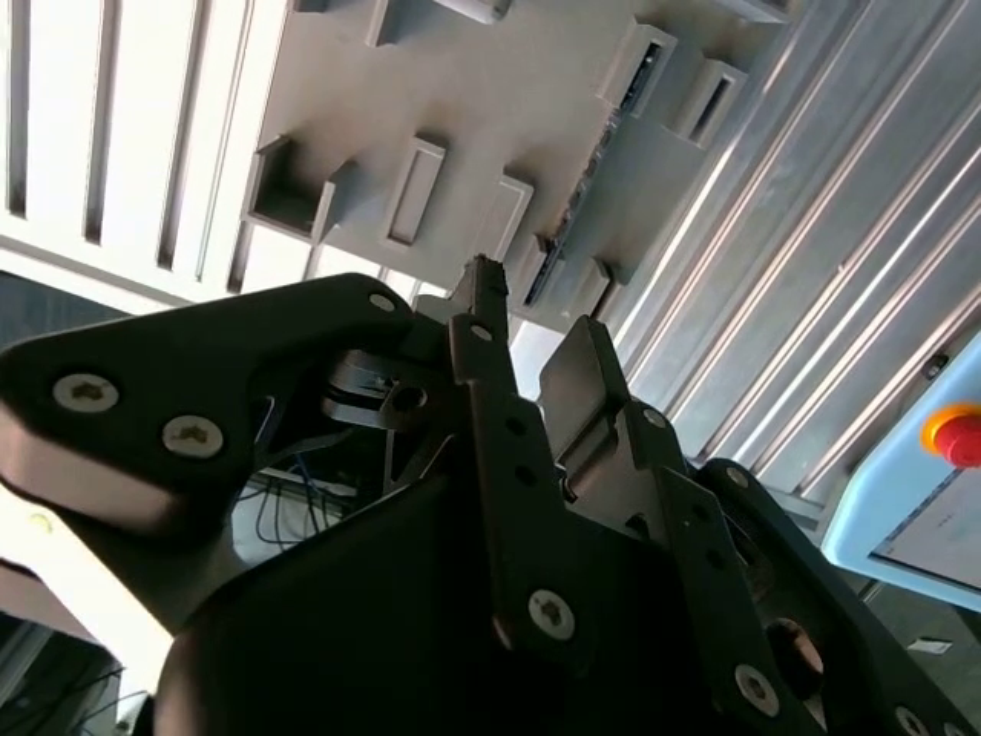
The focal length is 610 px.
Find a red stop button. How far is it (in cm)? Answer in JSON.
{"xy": [958, 436], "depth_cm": 33.9}
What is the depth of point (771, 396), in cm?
38.6
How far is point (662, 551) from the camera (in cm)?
9.0
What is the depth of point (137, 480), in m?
0.06
